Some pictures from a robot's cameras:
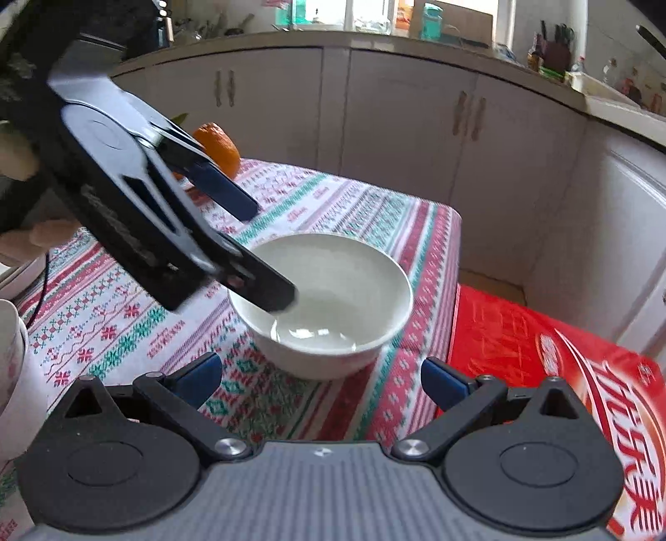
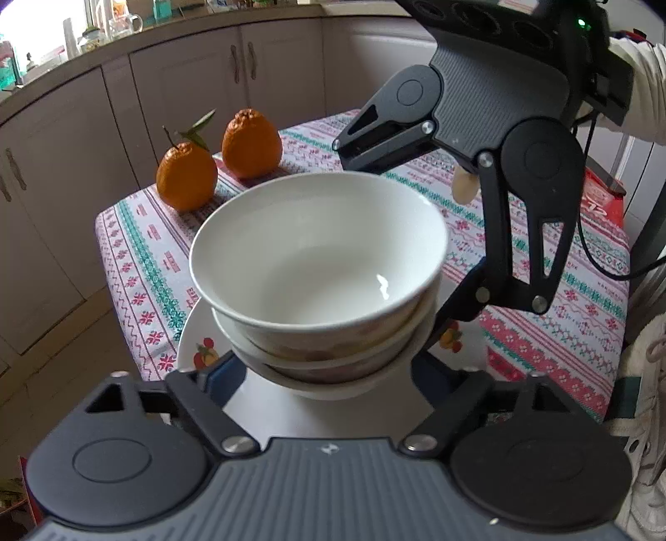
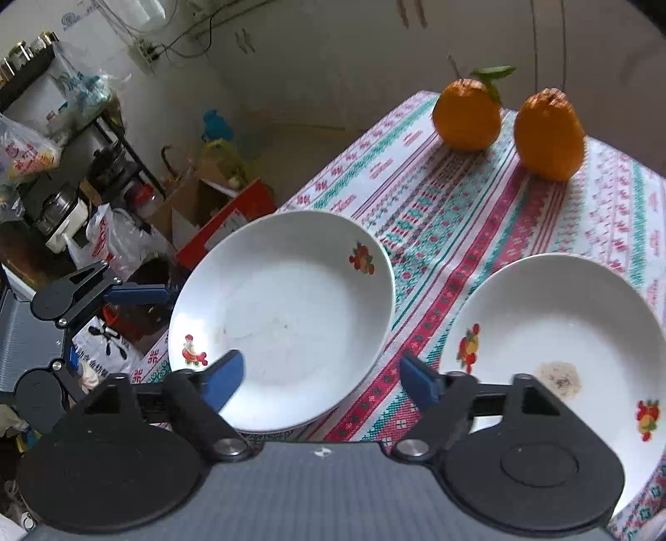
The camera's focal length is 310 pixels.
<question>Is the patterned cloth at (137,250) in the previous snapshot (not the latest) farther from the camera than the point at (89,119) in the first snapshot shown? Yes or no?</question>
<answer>Yes</answer>
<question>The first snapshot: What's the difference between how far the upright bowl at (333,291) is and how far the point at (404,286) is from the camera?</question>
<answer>Approximately 0.041 m</answer>
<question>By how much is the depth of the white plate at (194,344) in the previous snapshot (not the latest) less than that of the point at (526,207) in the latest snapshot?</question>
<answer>0.060 m</answer>
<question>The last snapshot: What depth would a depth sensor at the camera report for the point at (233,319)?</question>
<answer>Approximately 0.261 m</answer>
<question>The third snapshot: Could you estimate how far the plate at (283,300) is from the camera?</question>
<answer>Approximately 0.260 m</answer>
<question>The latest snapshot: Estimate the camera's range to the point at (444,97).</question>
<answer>Approximately 0.264 m</answer>
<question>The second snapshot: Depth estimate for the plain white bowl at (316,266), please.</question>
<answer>Approximately 0.163 m</answer>
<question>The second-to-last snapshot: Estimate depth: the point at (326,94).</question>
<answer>Approximately 1.169 m</answer>
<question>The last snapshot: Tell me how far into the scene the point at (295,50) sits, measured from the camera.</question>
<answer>Approximately 1.010 m</answer>
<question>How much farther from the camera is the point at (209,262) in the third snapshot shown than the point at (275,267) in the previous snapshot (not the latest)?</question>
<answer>0.112 m</answer>
